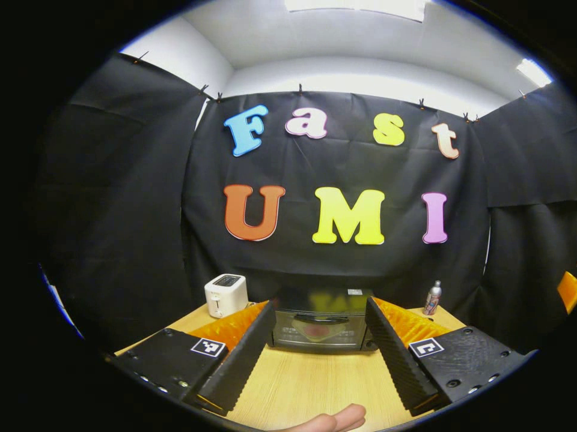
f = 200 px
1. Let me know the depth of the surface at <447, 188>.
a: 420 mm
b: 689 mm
b
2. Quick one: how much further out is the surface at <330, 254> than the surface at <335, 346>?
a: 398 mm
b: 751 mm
a
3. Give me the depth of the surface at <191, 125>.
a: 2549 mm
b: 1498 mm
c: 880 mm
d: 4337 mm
c
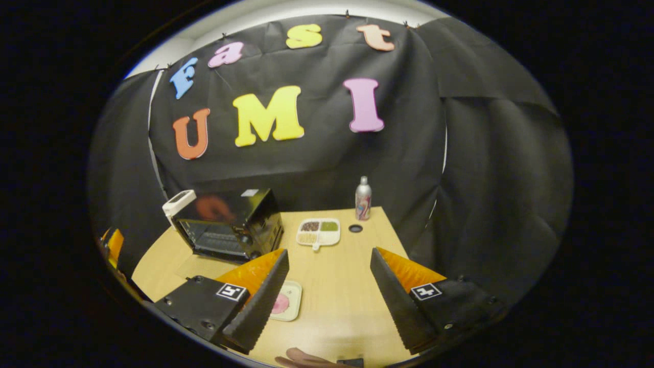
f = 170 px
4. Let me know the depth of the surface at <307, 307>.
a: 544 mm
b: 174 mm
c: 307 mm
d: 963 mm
c
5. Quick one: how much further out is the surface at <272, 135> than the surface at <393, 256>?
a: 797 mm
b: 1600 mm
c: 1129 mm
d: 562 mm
d
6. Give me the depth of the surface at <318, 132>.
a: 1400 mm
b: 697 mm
b
